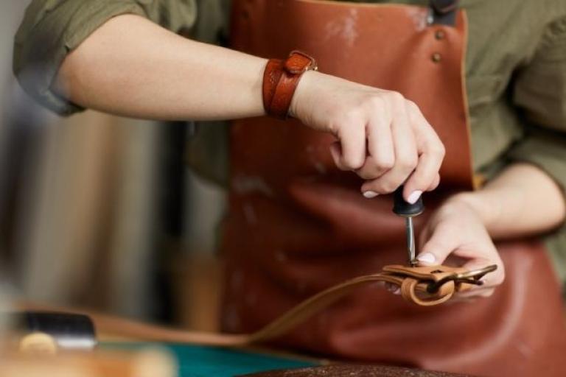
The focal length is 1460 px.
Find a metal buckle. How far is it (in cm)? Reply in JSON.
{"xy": [462, 278], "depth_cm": 129.7}
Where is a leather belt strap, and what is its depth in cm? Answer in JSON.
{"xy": [399, 276], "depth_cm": 132.1}
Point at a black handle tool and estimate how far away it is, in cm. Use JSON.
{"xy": [408, 216], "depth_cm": 134.0}
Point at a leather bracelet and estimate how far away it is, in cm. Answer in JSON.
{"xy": [284, 82], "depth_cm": 132.0}
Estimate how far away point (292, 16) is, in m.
1.486
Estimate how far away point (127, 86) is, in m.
1.365
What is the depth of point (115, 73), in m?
1.359
